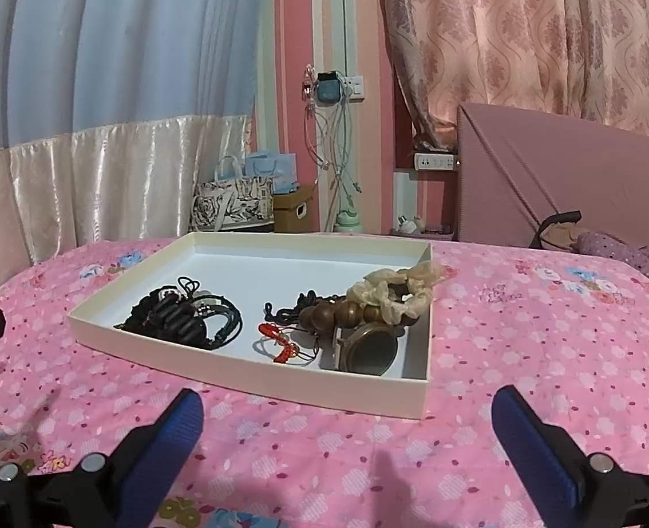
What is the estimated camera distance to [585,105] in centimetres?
98.7

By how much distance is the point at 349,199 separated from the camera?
1325mm

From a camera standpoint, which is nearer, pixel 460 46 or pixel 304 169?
pixel 460 46

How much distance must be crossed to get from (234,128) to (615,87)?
1.553 m

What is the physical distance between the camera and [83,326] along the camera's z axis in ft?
0.883

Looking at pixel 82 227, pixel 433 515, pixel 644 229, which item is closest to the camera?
pixel 433 515

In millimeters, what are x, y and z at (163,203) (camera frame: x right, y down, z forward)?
(-400, -154, 807)

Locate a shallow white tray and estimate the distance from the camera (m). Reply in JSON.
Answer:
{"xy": [253, 368], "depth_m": 0.217}

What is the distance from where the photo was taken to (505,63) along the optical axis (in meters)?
1.005

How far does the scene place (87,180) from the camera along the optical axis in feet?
2.051

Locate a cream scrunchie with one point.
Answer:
(396, 291)

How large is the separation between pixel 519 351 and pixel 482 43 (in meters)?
1.221

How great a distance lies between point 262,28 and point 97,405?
54.59 inches

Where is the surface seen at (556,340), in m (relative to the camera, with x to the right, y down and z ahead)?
(0.194, 0.062, 0.244)

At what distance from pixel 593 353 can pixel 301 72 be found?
1.291m

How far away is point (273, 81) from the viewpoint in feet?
4.018

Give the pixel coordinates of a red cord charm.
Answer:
(279,345)

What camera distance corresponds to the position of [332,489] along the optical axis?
0.510ft

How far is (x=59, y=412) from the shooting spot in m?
0.198
